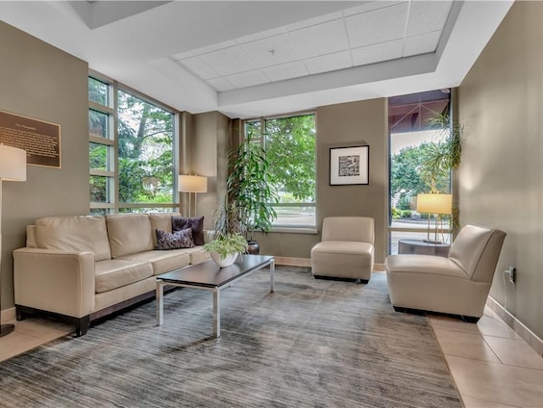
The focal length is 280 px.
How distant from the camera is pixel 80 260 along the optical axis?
215 cm

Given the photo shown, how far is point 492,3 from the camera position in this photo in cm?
244

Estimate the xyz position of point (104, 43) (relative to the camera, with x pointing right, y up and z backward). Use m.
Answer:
(-1.77, 1.69, -2.86)

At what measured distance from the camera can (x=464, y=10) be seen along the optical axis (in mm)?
2501

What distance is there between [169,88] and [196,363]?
147 inches

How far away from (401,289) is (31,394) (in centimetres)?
293

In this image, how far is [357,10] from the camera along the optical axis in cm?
276

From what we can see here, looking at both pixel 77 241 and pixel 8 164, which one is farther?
pixel 77 241

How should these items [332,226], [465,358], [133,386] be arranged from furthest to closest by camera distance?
[332,226]
[465,358]
[133,386]

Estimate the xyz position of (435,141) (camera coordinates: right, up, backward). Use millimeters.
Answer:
(2502, 948, -4332)

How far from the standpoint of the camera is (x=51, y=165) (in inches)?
114

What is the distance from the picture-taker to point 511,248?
2555 millimetres

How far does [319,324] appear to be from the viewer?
249 cm

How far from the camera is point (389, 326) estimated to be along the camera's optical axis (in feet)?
8.13

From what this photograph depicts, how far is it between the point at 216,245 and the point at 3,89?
248cm

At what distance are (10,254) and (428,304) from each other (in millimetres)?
3986

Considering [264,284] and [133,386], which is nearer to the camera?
[133,386]

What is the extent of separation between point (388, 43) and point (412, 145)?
1.74 meters

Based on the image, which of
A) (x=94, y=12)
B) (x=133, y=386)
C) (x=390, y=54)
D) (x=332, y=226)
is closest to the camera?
(x=133, y=386)

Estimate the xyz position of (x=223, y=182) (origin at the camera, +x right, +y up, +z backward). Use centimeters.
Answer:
(-94, 42, -535)

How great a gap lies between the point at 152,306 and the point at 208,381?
1.52 meters

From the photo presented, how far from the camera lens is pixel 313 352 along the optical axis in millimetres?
2015

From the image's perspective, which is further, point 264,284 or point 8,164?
point 264,284
